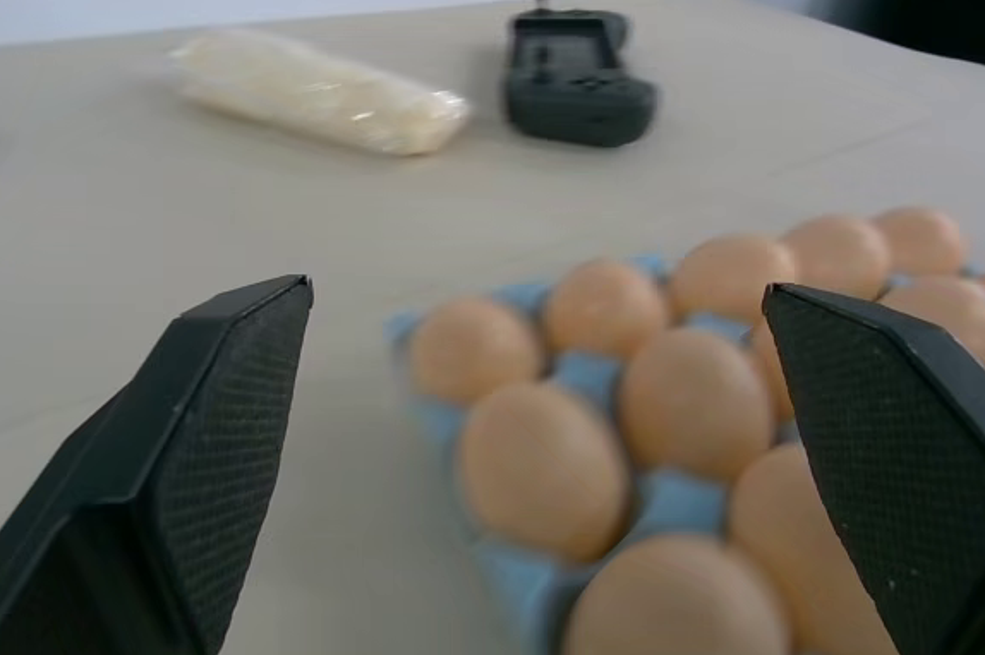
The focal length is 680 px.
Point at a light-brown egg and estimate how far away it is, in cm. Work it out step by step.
Position in the image: (695, 412)
Edge pixels: (620, 391), (773, 414)
Size in the image = √((773 - 620)² + (414 - 391)²) = 155 px
True size ≈ 3.9 cm
Distance from the camera = focal length × true size / size in the image = 680 × 3.9 / 155 = 17.1 cm
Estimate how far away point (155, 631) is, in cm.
6.2
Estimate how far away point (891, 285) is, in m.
0.228
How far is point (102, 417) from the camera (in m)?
0.064
